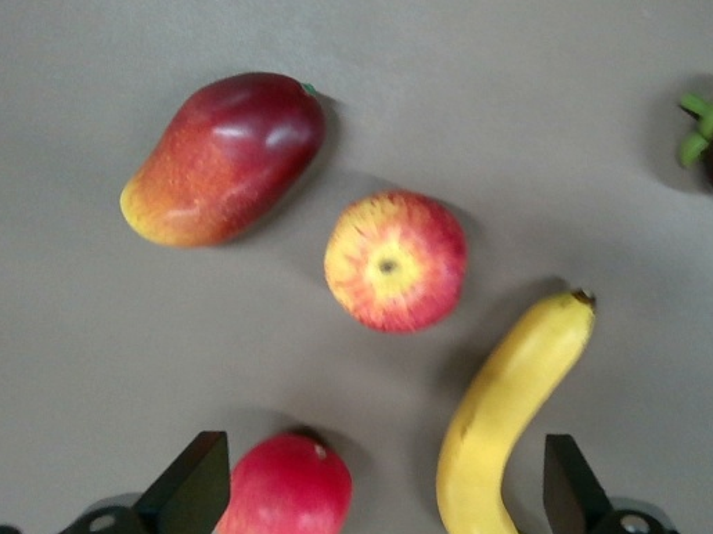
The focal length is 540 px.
**distance left right from fingers to the red-and-yellow apple @ (278,530)?
(A) left by 6.6 centimeters
(B) right by 6.6 centimeters**
A

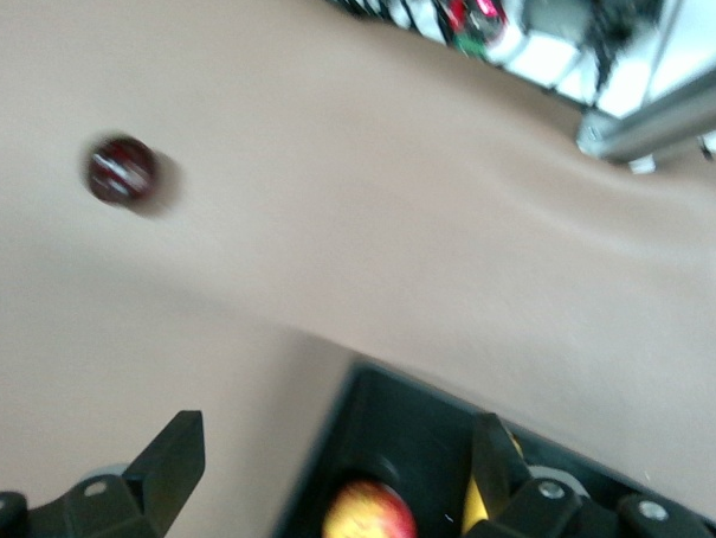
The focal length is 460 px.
**distance left right from fingers to the apple @ (367,512)? (in cm)**
Right by 1.0 centimeters

